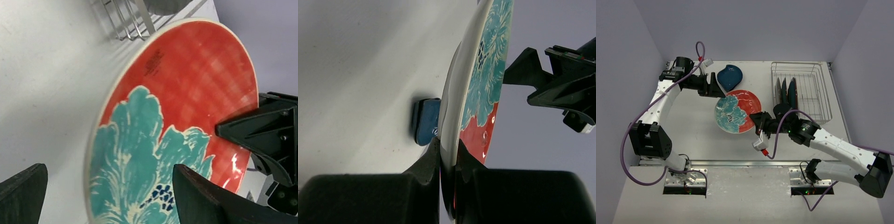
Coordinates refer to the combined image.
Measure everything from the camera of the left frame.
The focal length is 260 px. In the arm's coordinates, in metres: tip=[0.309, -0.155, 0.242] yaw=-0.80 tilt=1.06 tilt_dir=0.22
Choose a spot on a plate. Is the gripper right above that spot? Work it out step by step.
Plate: at (170, 144)
Where the gripper would land: (96, 167)
Offset right in the image ≈ 0.085 m
Offset up in the image ≈ 0.009 m
Image right, in the arm's axes = (cos(yaw), sin(yaw)) = (cos(-0.80), sin(-0.80)) = (0.697, -0.717)
Image up, in the arm's axes = (-sin(yaw), cos(yaw)) = (0.717, 0.697)
Move = offset right * image right + offset up * image up = 0.085 * (0.697, -0.717) + 0.009 * (0.717, 0.697) = (0.066, -0.055) m
New position = tip + move = (0.309, -0.155) + (0.066, -0.055) = (0.375, -0.210) m
Length of the move = sqrt(0.066^2 + (-0.055)^2) = 0.086 m
Lined up (within 0.02 m)? 0.086 >= 0.02, so no
